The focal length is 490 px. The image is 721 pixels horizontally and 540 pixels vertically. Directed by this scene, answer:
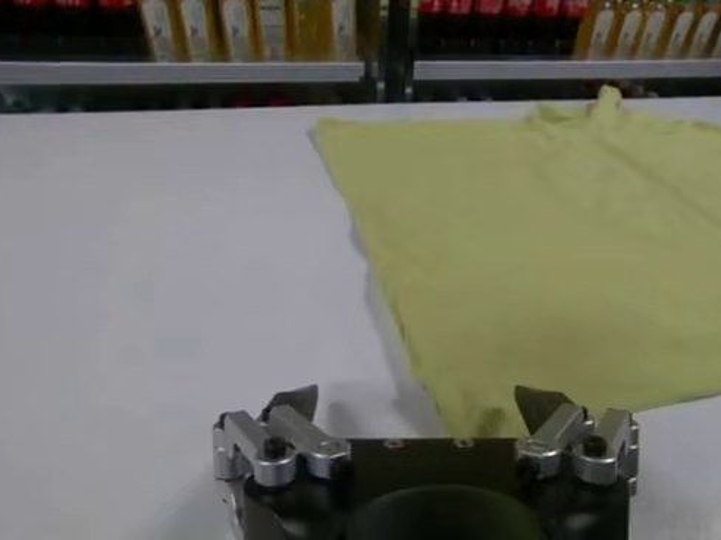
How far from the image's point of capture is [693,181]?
1.523 ft

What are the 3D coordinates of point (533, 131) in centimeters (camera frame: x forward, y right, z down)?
(55.3, 20.1, -16.1)

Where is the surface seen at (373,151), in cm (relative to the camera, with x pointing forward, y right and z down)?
(49.0, 1.4, -11.9)

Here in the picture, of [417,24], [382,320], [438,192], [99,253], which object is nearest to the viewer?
[382,320]

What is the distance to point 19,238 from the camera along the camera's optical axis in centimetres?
35.5

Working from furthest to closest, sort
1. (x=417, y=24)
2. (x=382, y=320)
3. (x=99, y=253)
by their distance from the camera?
(x=417, y=24) > (x=99, y=253) > (x=382, y=320)

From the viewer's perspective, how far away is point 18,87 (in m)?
1.148

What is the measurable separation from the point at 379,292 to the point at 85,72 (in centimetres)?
93.4

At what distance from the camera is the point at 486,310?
0.297 m

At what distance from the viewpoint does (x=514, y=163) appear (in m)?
0.480

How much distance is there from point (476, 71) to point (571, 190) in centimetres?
76.5

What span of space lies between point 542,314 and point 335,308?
0.129m

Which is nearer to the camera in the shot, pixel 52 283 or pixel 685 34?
pixel 52 283

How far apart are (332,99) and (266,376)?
1096 millimetres

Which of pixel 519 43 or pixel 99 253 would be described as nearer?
pixel 99 253

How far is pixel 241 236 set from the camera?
0.364 m

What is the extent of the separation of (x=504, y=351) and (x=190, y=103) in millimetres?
1169

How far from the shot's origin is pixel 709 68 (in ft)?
3.937

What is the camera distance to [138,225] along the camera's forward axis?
37.3cm

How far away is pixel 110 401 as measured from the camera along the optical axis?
0.795 feet

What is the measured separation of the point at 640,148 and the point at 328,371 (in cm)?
46.6

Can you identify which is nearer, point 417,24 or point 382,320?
point 382,320

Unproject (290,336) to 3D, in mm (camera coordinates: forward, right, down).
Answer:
(280, -40, 38)
